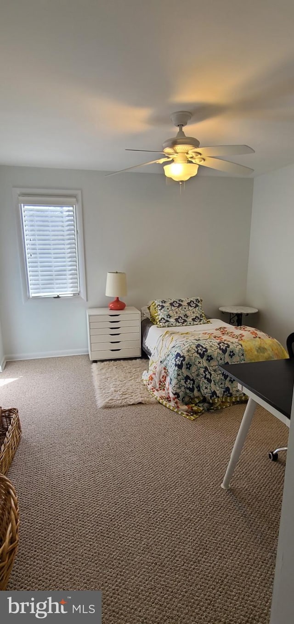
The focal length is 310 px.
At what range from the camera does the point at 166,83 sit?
5.99 ft

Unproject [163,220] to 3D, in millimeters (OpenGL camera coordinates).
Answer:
(226, 1240, -4180)

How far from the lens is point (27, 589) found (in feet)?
4.17

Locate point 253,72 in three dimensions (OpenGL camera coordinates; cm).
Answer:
(59, 132, -171)

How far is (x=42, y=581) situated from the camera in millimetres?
1308

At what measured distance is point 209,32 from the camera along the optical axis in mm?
1404

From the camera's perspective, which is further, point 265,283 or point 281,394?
point 265,283

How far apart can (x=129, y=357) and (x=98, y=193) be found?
213 centimetres

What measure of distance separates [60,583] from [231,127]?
308 centimetres

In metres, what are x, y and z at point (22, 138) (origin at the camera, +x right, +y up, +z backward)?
(-1.10, 1.53, -2.74)

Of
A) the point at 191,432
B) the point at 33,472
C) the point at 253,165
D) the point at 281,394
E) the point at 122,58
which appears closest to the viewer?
the point at 281,394

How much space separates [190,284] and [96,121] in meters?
2.55

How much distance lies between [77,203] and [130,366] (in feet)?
7.00

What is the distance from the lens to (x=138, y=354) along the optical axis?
13.2 feet

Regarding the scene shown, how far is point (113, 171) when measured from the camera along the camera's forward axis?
3949mm

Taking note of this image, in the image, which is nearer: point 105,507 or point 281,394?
point 281,394

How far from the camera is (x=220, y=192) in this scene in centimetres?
430

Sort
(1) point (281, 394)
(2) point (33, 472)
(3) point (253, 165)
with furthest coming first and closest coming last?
1. (3) point (253, 165)
2. (2) point (33, 472)
3. (1) point (281, 394)

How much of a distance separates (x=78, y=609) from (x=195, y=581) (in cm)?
51

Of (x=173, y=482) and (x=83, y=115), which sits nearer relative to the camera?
(x=173, y=482)

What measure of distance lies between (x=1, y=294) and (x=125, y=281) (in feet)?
5.05

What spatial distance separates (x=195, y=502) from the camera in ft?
5.68

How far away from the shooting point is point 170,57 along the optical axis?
1.58 metres
